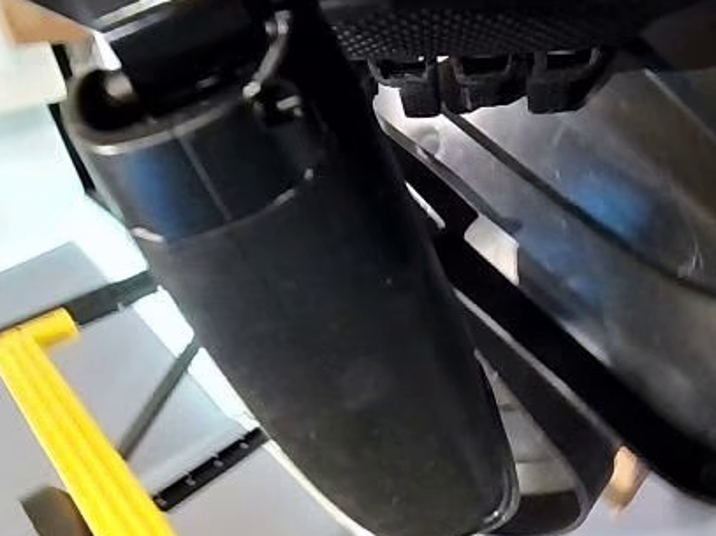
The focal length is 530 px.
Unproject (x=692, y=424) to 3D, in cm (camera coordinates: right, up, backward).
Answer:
(12.2, -5.7, -18.2)

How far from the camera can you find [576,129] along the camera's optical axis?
0.17m

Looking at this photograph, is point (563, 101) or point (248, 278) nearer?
point (248, 278)

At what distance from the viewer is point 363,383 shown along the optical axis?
0.252 feet

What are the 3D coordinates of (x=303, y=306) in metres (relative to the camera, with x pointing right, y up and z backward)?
(-0.007, -0.005, -0.068)

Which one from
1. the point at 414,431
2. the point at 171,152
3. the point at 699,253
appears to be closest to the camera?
the point at 171,152

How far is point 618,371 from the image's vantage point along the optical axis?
7.73 inches

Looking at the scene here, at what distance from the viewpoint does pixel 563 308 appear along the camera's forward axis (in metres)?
0.20

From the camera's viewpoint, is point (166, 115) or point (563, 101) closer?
point (166, 115)

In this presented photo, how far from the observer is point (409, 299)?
0.244 ft

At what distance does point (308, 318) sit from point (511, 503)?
0.07 metres

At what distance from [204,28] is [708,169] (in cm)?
15.1

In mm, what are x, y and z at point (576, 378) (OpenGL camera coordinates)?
(86, -44, -201)

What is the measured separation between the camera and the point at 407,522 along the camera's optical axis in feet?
0.33

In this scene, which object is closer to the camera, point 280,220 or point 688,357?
point 280,220

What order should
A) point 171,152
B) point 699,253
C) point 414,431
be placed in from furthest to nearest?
point 699,253, point 414,431, point 171,152

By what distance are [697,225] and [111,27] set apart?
0.16 meters

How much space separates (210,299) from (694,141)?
148mm

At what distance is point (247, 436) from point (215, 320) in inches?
52.42

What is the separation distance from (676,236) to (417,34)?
0.440 ft

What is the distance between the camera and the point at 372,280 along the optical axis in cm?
6.9

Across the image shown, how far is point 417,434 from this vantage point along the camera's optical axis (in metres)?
0.09

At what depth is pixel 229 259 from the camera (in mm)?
63
